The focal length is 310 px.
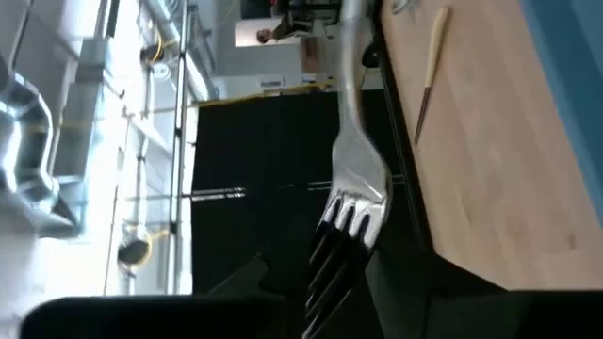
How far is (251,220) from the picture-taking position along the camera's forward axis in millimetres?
2115

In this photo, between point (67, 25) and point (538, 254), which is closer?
point (538, 254)

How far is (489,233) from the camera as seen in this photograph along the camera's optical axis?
355 mm

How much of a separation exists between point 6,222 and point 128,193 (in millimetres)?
1250

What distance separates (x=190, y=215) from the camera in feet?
6.940

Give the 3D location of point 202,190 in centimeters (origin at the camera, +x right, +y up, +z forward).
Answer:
(-72.7, -13.0, 217.7)

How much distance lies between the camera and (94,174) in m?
2.765

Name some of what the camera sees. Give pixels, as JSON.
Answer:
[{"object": "tines", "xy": [353, 212]}]

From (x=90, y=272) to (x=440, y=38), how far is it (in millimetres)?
3666

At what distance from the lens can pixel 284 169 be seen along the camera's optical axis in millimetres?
2271

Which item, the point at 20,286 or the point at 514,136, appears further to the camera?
the point at 20,286

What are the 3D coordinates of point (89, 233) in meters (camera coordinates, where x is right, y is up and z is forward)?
(-1.864, -0.528, 2.631)

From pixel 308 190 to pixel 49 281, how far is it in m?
2.324

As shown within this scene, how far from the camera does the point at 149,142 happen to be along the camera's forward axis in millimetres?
3891

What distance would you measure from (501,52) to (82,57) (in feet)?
12.264

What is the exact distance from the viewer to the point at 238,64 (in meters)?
4.453

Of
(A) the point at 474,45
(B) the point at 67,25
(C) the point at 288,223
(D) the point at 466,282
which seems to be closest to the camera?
(D) the point at 466,282

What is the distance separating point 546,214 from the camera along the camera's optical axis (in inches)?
10.72
